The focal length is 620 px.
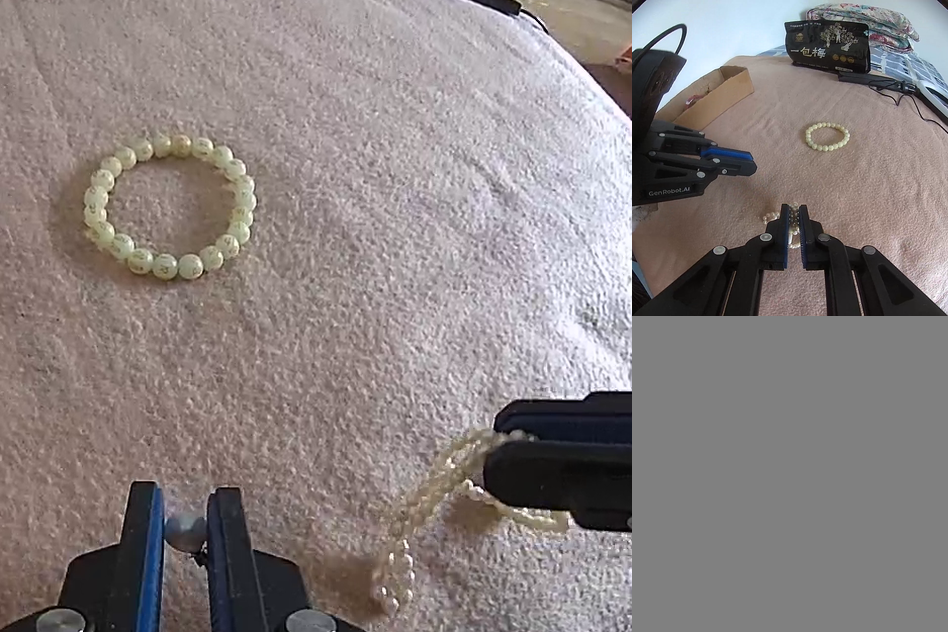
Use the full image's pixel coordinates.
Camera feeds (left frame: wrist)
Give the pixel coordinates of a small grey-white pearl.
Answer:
(184,529)

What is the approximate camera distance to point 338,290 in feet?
0.68

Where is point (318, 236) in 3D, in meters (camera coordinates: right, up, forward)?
(0.001, 0.027, 0.217)

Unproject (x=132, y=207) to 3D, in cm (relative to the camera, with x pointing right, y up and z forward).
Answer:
(-5.9, 3.6, 19.5)

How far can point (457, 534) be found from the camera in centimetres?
17.5

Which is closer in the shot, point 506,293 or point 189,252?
point 189,252

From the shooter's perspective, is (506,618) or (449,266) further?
(449,266)

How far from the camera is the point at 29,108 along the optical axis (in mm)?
203

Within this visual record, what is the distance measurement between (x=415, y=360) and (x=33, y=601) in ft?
0.44

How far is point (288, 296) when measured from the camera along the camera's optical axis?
0.20 m

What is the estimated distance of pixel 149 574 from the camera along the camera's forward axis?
0.09 metres

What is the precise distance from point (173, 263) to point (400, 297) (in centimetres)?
7.9

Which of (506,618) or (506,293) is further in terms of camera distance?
(506,293)

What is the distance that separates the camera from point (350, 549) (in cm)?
15.9

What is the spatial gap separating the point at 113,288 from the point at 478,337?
12.7cm

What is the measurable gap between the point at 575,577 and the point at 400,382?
0.09 metres

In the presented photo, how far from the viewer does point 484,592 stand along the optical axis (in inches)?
6.62

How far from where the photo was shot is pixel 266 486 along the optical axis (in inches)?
6.30

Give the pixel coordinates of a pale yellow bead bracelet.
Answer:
(171, 204)
